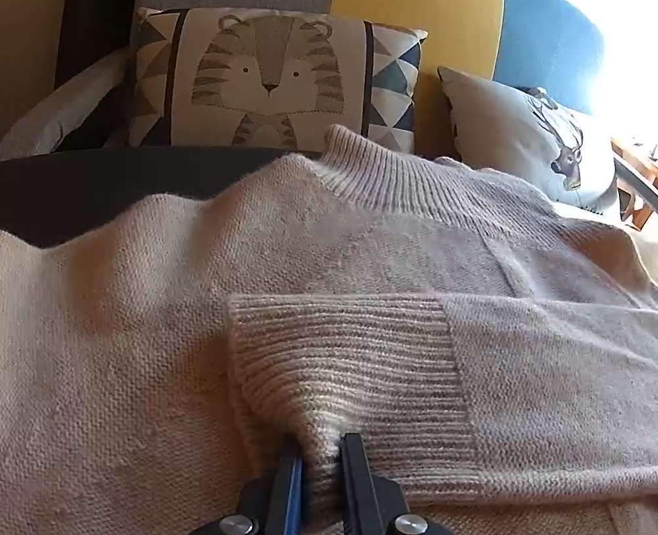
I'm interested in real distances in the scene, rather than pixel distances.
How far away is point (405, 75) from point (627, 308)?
605 mm

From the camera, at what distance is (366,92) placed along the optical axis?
2.181 feet

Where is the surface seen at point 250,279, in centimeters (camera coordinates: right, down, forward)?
(-3.4, 0.5, 17.5)

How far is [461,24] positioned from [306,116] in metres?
0.426

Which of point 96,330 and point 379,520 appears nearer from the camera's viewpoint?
point 379,520

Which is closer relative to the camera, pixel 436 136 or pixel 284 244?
pixel 284 244

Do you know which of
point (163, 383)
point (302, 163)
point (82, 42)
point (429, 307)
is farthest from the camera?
point (82, 42)

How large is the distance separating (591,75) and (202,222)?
3.671 feet

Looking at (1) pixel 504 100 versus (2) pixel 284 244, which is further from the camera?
(1) pixel 504 100

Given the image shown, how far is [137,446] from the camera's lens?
11.1 centimetres

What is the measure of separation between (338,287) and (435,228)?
86 mm

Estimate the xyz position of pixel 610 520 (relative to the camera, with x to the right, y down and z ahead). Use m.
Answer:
(0.113, 0.092, 0.109)

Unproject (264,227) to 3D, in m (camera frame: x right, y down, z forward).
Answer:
(-0.031, -0.020, 0.201)

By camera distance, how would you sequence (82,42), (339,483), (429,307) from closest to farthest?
(339,483) < (429,307) < (82,42)

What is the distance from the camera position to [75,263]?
0.546 ft

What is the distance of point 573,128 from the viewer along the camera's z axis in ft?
2.538

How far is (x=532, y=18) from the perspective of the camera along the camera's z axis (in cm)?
75.2

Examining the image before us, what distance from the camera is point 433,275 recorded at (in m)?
0.200

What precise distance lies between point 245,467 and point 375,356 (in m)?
0.058

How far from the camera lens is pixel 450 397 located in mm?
136

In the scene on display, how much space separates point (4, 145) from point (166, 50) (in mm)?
341

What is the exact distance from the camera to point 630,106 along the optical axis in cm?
110.9

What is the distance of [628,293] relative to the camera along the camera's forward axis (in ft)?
0.799
